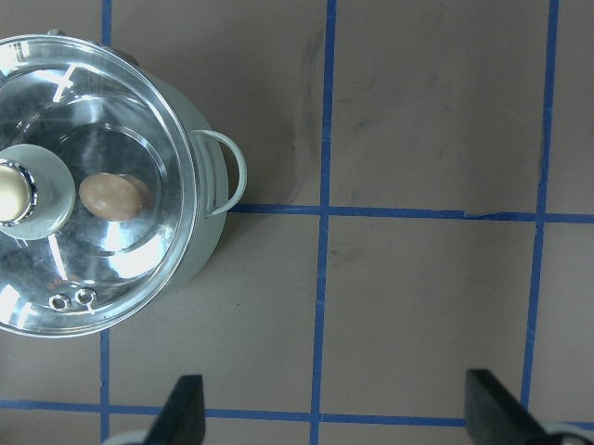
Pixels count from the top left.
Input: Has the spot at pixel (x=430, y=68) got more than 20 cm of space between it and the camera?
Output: Yep
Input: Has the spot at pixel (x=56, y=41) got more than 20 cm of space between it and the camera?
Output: Yep
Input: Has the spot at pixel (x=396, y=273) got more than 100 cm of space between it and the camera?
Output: Nope
